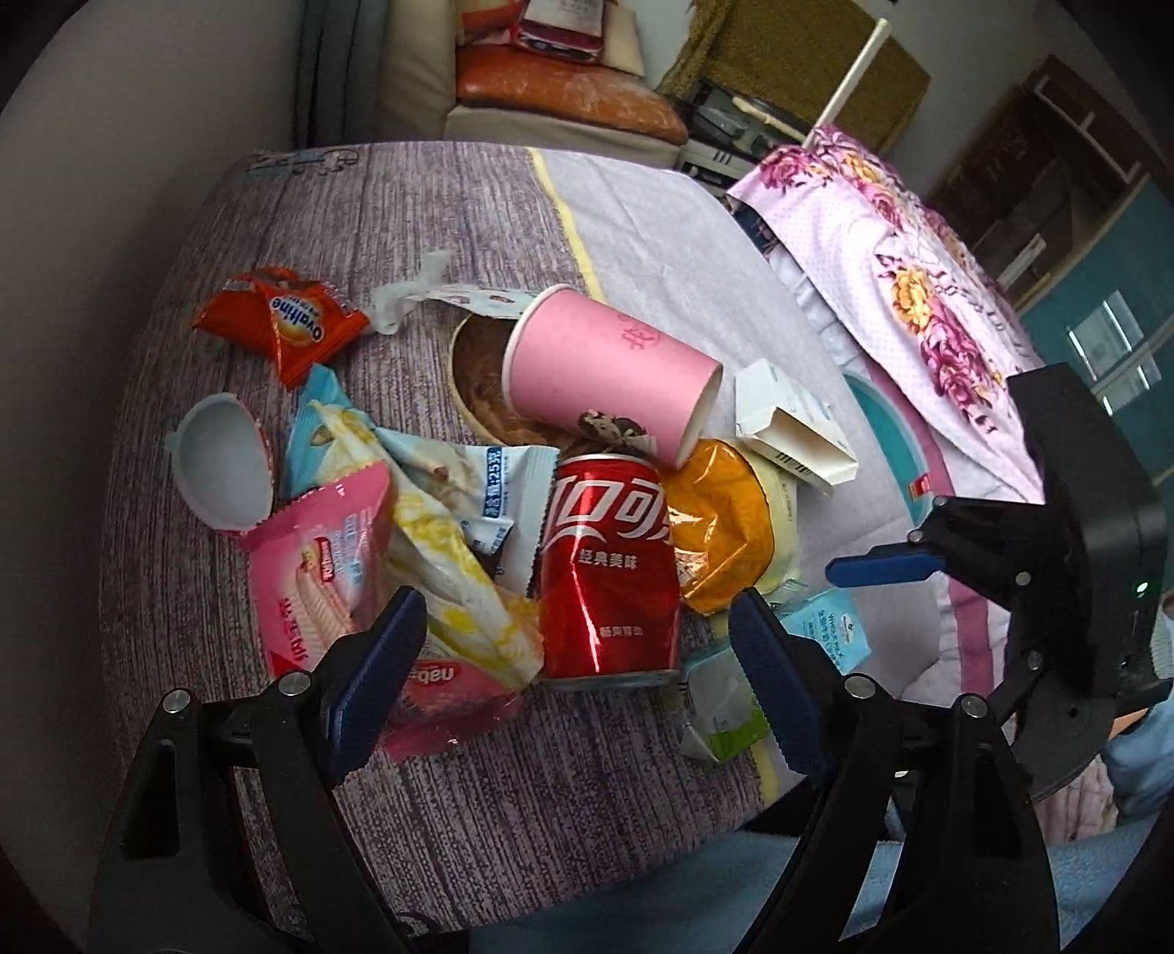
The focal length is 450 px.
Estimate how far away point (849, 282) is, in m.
0.585
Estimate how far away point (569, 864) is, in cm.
15.1
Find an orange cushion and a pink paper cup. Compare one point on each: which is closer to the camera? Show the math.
Orange cushion: pixel (642, 114), depth ≈ 88.3 cm
Pink paper cup: pixel (585, 369), depth ≈ 19.0 cm
Compare the depths: 19.0 < 88.3
Answer: pink paper cup
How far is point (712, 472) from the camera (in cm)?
22.5
